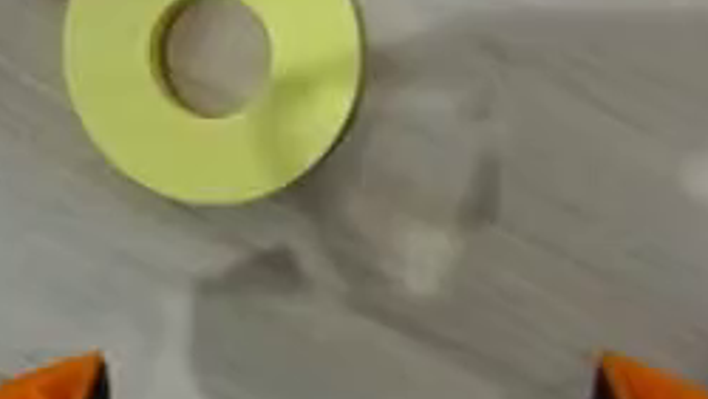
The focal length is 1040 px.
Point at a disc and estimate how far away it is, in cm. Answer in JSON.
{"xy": [216, 52], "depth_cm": 32.0}
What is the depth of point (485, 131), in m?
0.323
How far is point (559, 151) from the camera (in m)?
0.323
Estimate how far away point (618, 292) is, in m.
0.331
